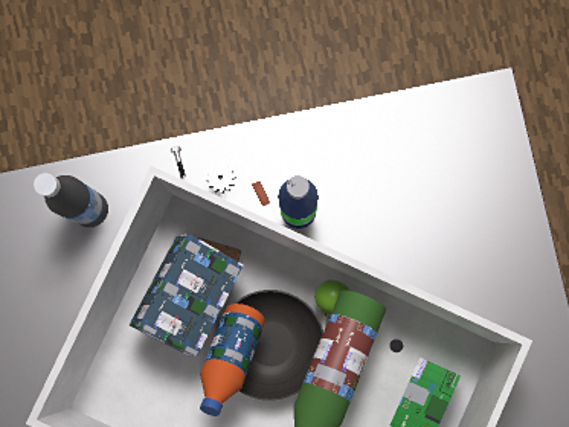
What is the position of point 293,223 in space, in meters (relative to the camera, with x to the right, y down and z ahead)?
(0.015, 0.017, 1.277)

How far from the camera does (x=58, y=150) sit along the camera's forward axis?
218.5cm

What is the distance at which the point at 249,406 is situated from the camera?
1.294 metres

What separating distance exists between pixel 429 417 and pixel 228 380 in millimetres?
305

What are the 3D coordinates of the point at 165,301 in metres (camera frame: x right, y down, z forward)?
(-0.172, 0.129, 1.190)

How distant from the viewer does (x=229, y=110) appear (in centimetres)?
219.1

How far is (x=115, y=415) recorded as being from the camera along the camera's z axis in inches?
51.04

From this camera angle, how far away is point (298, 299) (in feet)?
4.158

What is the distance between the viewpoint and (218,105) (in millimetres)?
2193

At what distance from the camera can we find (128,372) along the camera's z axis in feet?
4.283

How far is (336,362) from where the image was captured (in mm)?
1167

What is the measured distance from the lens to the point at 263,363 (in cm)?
129.9

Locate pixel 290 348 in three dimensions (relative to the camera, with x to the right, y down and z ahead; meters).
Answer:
(0.010, 0.218, 1.301)
